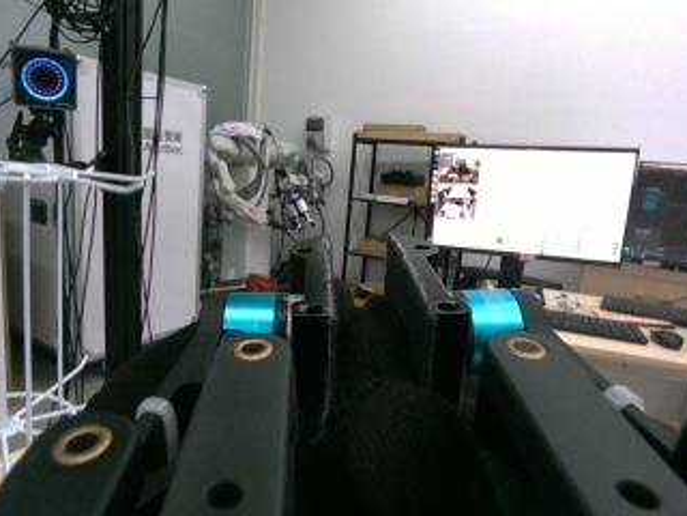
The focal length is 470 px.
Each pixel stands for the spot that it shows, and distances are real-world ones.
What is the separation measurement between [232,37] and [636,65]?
8.121 ft

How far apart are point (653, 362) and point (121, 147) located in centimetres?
145.0

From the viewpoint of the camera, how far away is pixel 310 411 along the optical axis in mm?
83

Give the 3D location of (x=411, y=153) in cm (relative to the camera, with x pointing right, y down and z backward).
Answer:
(44.3, -69.1, -313.9)

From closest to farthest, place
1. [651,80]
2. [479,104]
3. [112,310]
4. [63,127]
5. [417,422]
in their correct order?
[417,422]
[63,127]
[112,310]
[651,80]
[479,104]

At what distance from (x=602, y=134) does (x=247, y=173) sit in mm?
2007

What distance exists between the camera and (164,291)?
2432mm

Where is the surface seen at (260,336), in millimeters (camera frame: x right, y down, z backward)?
(-13, 12, -71)

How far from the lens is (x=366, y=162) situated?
127.29 inches

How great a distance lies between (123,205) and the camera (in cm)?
132.1

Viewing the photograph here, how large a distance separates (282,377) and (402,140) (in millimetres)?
2923

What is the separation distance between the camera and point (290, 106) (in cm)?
339.2

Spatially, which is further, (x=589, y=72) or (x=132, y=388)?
(x=589, y=72)

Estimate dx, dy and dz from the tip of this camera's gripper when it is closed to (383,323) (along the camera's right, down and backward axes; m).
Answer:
(0.008, 0.008, 0.006)

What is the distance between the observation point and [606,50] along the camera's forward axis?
8.450ft

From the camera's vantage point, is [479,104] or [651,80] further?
[479,104]

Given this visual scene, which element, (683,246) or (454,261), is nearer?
(683,246)

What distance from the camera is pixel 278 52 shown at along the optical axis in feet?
11.072

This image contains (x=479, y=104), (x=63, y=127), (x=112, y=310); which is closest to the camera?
(x=63, y=127)

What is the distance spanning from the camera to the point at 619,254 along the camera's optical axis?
147.3cm

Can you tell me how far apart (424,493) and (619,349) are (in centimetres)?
135.6

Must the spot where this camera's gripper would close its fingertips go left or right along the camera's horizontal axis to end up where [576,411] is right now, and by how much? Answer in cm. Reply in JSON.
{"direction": "right", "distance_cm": 2.7}

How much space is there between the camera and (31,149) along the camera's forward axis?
1.061 m

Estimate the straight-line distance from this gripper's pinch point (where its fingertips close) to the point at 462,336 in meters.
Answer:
0.036

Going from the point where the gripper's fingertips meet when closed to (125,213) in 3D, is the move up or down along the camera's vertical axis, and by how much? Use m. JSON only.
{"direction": "up", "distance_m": 0.135}

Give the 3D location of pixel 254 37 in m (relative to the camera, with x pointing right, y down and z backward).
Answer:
(-0.660, -1.626, -3.397)

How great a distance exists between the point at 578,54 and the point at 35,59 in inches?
104.50
